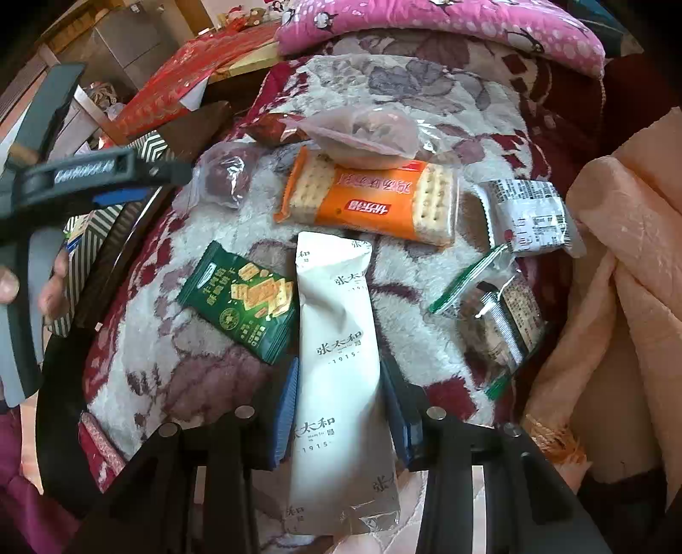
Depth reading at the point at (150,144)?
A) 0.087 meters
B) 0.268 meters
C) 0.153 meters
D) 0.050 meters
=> B)
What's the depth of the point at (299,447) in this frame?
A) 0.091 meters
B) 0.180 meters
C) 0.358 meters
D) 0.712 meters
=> A)
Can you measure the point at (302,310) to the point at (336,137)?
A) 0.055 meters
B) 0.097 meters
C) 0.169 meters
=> B)
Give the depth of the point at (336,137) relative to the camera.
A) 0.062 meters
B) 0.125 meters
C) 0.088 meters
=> B)
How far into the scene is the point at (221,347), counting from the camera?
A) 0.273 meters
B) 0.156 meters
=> B)
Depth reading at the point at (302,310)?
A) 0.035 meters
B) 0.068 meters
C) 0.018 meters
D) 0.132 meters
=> D)
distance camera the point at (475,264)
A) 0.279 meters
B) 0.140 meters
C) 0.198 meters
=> B)
